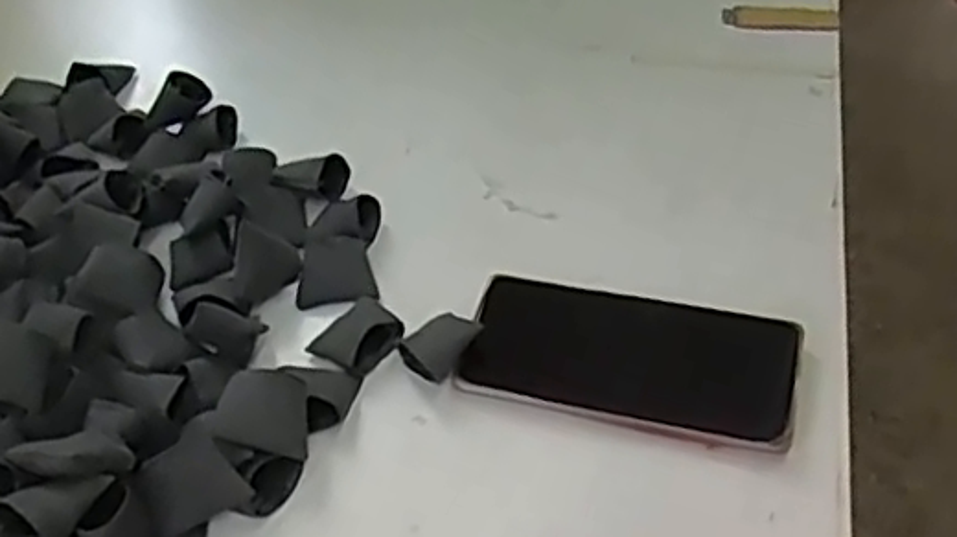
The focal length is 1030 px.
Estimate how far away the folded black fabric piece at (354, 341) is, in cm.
52.9
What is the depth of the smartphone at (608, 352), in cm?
51.2
